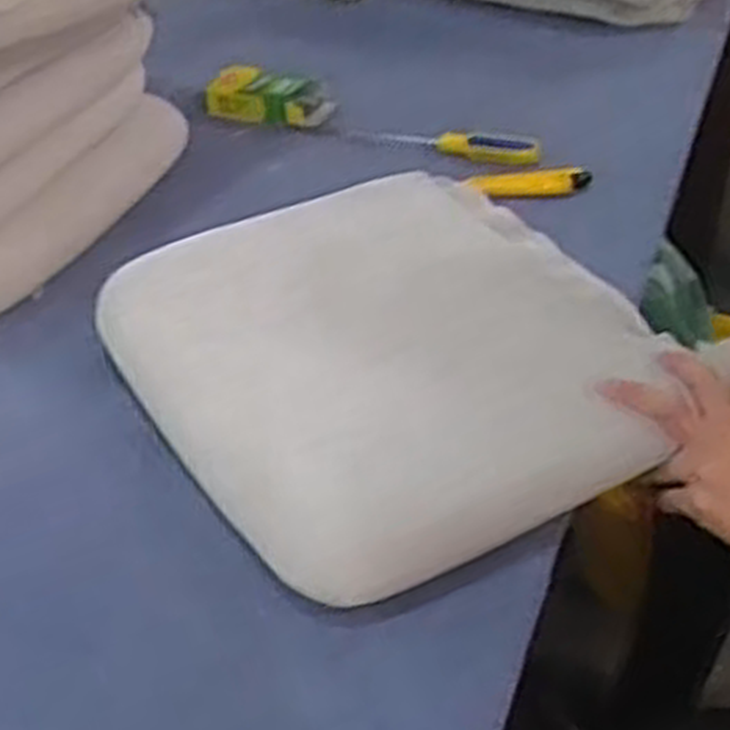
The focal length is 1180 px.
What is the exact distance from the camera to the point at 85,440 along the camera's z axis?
996mm

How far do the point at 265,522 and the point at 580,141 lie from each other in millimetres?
685

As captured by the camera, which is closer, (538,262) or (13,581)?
(13,581)

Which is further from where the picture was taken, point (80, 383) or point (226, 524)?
point (80, 383)

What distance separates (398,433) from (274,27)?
3.477ft

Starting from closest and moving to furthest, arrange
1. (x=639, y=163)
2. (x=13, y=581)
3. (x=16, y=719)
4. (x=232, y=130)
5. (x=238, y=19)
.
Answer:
(x=16, y=719) → (x=13, y=581) → (x=639, y=163) → (x=232, y=130) → (x=238, y=19)

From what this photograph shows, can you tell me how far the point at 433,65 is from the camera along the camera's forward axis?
1647mm

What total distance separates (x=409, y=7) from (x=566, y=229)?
0.685 metres

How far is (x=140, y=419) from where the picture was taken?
3.334 feet

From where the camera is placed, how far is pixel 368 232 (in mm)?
1123

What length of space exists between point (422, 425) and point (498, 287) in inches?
9.67

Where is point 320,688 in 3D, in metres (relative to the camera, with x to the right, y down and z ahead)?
(-0.030, 0.219, 0.795)

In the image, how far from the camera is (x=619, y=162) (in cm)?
129.9

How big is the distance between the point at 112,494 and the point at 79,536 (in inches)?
1.98

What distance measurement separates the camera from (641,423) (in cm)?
94.7

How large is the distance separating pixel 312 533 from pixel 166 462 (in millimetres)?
184

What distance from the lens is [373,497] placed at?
856 millimetres

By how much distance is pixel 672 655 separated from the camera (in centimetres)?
150.1

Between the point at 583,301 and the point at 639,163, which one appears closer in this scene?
the point at 583,301

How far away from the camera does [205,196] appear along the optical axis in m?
1.376

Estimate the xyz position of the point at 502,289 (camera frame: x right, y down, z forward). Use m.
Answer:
(0.125, -0.069, 1.085)

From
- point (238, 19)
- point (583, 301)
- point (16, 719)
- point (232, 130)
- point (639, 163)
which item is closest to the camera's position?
point (16, 719)

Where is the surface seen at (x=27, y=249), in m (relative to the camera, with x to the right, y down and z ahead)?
(-0.349, -0.119, 1.208)
